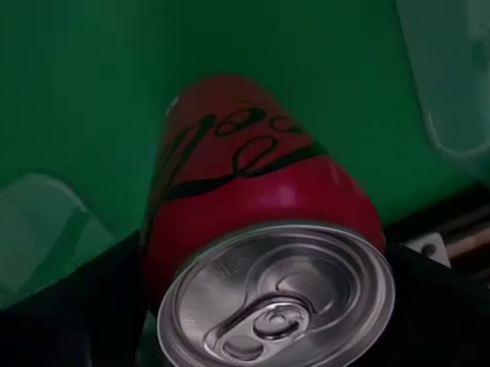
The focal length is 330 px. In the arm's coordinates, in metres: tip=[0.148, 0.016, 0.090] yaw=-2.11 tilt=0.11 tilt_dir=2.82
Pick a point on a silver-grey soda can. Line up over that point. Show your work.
Silver-grey soda can: at (279, 300)
Going straight down, the gripper lands at: (249, 241)
Offset right in the image ≈ 0.003 m
Offset up in the image ≈ 0.007 m, ignoring height (the point only appears below the landing spot because of the viewpoint)
Image right, in the arm's axes = (cos(yaw), sin(yaw)) = (cos(-2.11), sin(-2.11)) = (-0.513, -0.858)
Image up, in the arm's axes = (-sin(yaw), cos(yaw)) = (0.858, -0.513)
Move = offset right × image right + offset up × image up = 0.003 × (-0.513, -0.858) + 0.007 × (0.858, -0.513) = (0.004, -0.006) m
Target = tip + move = (0.148, 0.016) + (0.004, -0.006) = (0.152, 0.010) m
Length of the move = √(0.004² + (-0.006)²) = 0.007 m
Lined up to begin with (within 0.02 m)? 0.007 < 0.02, so yes
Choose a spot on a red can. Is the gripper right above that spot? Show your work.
Red can: at (247, 173)
Going straight down, the gripper lands at: (249, 241)
Offset right in the image ≈ -0.005 m
Offset up in the image ≈ 0.033 m
Image right, in the arm's axes = (cos(yaw), sin(yaw)) = (cos(-2.11), sin(-2.11)) = (-0.513, -0.858)
Image up, in the arm's axes = (-sin(yaw), cos(yaw)) = (0.858, -0.513)
Move = offset right × image right + offset up × image up = -0.005 × (-0.513, -0.858) + 0.033 × (0.858, -0.513) = (0.031, -0.013) m
Target = tip + move = (0.148, 0.016) + (0.031, -0.013) = (0.179, 0.003) m
Length of the move = √(0.031² + (-0.013)²) = 0.034 m
Lined up (within 0.02 m)? 0.034 ≥ 0.02, so no
